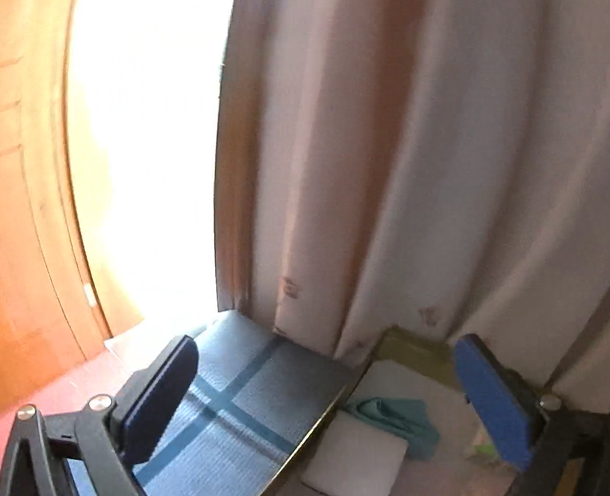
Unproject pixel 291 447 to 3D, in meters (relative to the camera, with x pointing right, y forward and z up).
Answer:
(-0.012, 0.183, -0.138)

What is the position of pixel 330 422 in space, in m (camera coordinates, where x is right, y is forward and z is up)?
(0.014, 0.171, -0.108)

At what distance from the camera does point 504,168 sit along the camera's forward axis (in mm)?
134

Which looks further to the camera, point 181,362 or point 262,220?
point 262,220

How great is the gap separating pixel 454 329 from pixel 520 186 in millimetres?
117

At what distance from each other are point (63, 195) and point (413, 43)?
1028 mm

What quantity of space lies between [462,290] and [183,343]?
6.69 inches

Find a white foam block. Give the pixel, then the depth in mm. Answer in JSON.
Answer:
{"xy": [359, 464], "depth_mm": 147}

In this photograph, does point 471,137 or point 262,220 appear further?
point 262,220

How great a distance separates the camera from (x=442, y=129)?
133 mm

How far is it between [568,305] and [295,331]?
8.44 inches

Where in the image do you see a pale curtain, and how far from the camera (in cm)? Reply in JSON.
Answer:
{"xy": [435, 156], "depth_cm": 14.2}

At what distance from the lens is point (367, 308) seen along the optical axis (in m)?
0.22

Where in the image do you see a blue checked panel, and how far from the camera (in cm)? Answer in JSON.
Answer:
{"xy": [243, 414], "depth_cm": 20.4}

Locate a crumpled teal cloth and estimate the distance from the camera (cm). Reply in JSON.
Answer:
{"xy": [394, 419], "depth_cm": 17.3}

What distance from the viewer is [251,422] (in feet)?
0.65

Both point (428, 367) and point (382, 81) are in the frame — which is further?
point (428, 367)

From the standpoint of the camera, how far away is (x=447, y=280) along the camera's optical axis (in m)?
0.19

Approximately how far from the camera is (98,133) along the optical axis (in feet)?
2.55

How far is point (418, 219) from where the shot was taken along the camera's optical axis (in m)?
0.17

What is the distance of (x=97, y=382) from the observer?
2.589 feet
